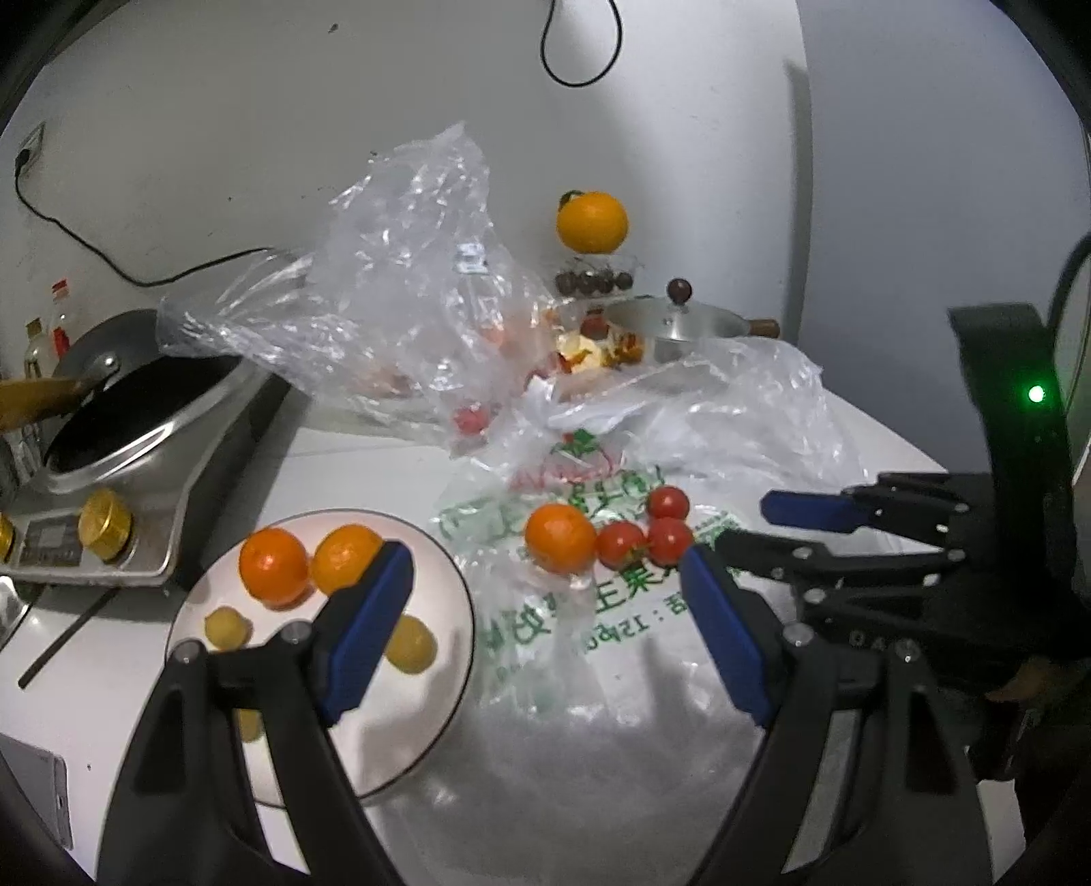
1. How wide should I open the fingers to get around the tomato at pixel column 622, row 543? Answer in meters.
Around 0.029 m across.
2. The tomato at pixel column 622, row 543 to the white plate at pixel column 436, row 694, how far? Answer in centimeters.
Looks like 12.5 cm.
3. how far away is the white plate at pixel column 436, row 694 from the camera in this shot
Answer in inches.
6.0 in or so.
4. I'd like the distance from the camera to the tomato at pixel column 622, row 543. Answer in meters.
It's about 0.222 m away.
